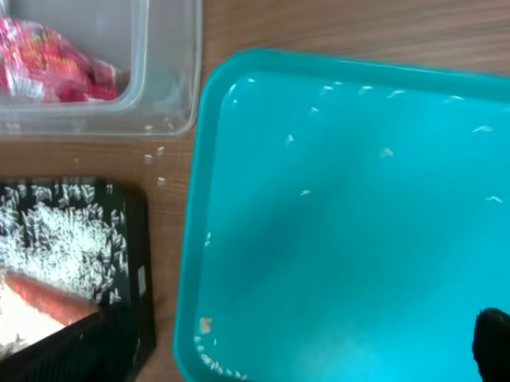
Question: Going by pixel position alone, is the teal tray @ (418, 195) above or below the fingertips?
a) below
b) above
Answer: b

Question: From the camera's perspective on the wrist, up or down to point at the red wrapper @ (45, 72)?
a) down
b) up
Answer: b

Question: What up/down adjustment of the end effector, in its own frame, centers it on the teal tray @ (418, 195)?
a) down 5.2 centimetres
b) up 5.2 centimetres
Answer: a

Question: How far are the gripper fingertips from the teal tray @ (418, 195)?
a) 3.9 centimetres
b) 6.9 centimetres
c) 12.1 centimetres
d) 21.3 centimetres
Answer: d

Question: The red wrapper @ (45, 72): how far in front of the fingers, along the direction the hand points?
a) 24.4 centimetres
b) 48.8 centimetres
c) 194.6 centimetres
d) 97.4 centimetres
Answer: a

